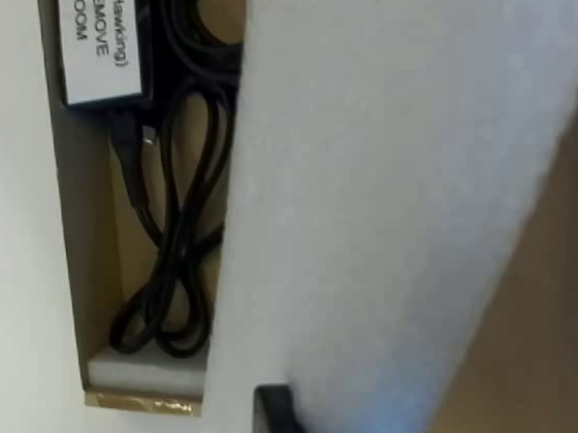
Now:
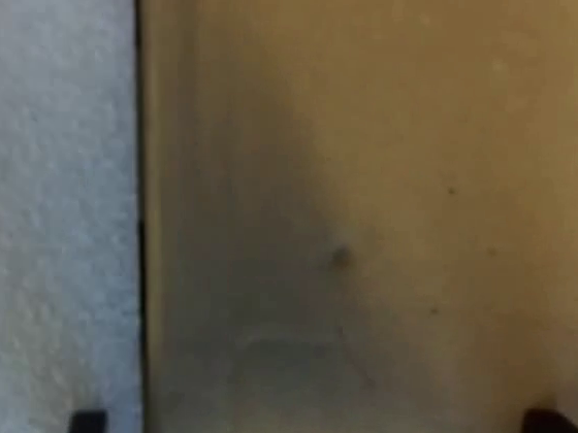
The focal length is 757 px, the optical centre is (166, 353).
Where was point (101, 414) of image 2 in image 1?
on the gripper
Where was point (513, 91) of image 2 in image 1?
out of view
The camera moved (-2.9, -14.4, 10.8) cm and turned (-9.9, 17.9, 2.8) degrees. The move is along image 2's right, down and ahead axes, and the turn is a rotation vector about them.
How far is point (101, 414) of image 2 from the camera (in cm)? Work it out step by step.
Same point in image 1: it moves with the camera, so can't triangulate
Depth by eye ≈ 15.2 cm
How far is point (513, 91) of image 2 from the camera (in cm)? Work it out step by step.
Same point in image 1: out of view, so can't triangulate
Depth by eye ≈ 13.4 cm
